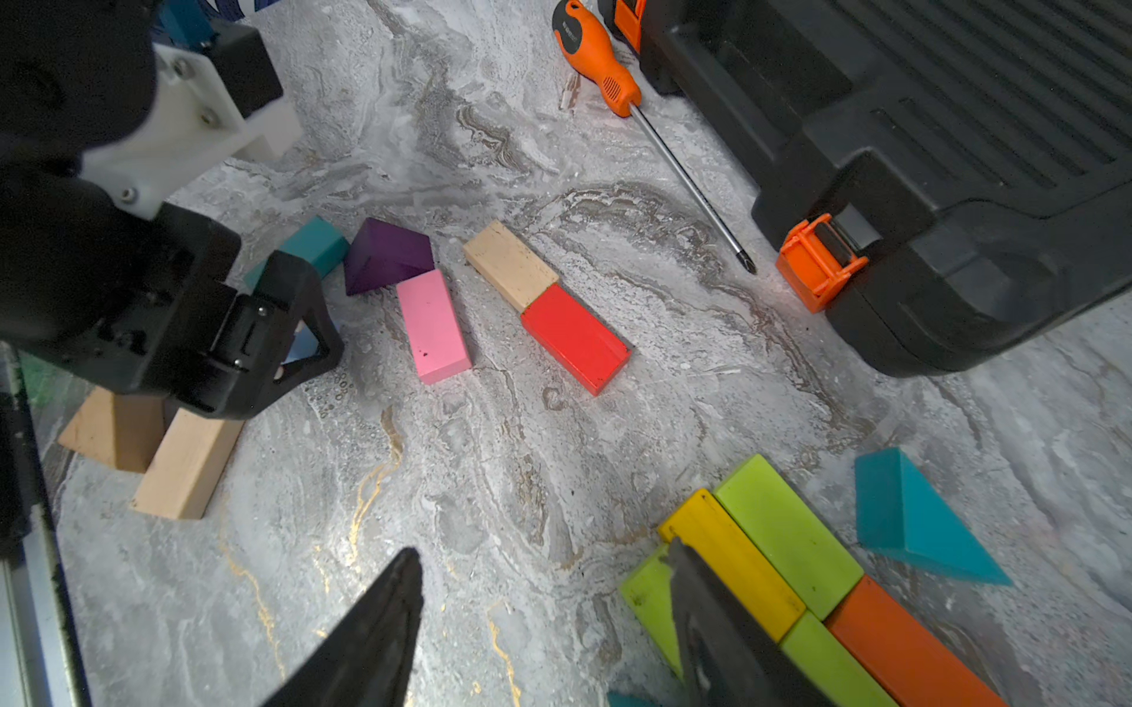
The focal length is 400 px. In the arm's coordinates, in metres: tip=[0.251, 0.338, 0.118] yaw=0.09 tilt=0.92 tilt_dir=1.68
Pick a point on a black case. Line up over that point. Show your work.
Black case: at (945, 116)
Going straight down, the gripper lands at: (553, 561)
Offset right in the picture ≈ 0.185 m
Offset up in the picture ≈ 0.178 m
Picture right, in the arm's axes = (cos(yaw), sin(yaw)) = (cos(0.09), sin(0.09)) = (0.996, 0.090)
Picture up, in the arm's axes = (-sin(yaw), cos(yaw)) = (-0.090, 0.996)
Move = offset right × picture right + offset up × picture up = 0.185 × (0.996, 0.090) + 0.178 × (-0.090, 0.996) = (0.168, 0.194) m
New position = tip + move = (0.251, 0.338) + (0.168, 0.194) = (0.419, 0.532) m
Length of the move = √(0.168² + 0.194²) = 0.257 m
Lined up before the move (within 0.02 m)? 0.257 ≥ 0.02, so no
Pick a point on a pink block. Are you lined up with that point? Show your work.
Pink block: at (442, 359)
Going straight down, the gripper lands at: (553, 561)
Offset right in the picture ≈ -0.061 m
Offset up in the picture ≈ 0.092 m
Picture right, in the arm's axes = (cos(yaw), sin(yaw)) = (cos(0.09), sin(0.09)) = (0.996, 0.090)
Picture up, in the arm's axes = (-sin(yaw), cos(yaw)) = (-0.090, 0.996)
Move = offset right × picture right + offset up × picture up = -0.061 × (0.996, 0.090) + 0.092 × (-0.090, 0.996) = (-0.069, 0.086) m
New position = tip + move = (0.251, 0.338) + (-0.069, 0.086) = (0.182, 0.424) m
Length of the move = √((-0.069)² + 0.086²) = 0.110 m
Lined up (within 0.02 m)? 0.110 ≥ 0.02, so no
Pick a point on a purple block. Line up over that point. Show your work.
Purple block: at (391, 251)
Going straight down, the gripper lands at: (553, 561)
Offset right in the picture ≈ -0.099 m
Offset up in the picture ≈ 0.154 m
Picture right, in the arm's axes = (cos(yaw), sin(yaw)) = (cos(0.09), sin(0.09)) = (0.996, 0.090)
Picture up, in the arm's axes = (-sin(yaw), cos(yaw)) = (-0.090, 0.996)
Move = offset right × picture right + offset up × picture up = -0.099 × (0.996, 0.090) + 0.154 × (-0.090, 0.996) = (-0.112, 0.144) m
New position = tip + move = (0.251, 0.338) + (-0.112, 0.144) = (0.139, 0.482) m
Length of the move = √((-0.112)² + 0.144²) = 0.182 m
Lined up before the move (within 0.02 m)? 0.182 ≥ 0.02, so no
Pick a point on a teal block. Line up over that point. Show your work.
Teal block: at (910, 526)
Going straight down, the gripper lands at: (553, 561)
Offset right in the picture ≈ 0.150 m
Offset up in the picture ≈ 0.015 m
Picture right, in the arm's axes = (cos(yaw), sin(yaw)) = (cos(0.09), sin(0.09)) = (0.996, 0.090)
Picture up, in the arm's axes = (-sin(yaw), cos(yaw)) = (-0.090, 0.996)
Move = offset right × picture right + offset up × picture up = 0.150 × (0.996, 0.090) + 0.015 × (-0.090, 0.996) = (0.148, 0.028) m
New position = tip + move = (0.251, 0.338) + (0.148, 0.028) = (0.399, 0.366) m
Length of the move = √(0.148² + 0.028²) = 0.151 m
Lined up before the move (within 0.02 m)? 0.151 ≥ 0.02, so no
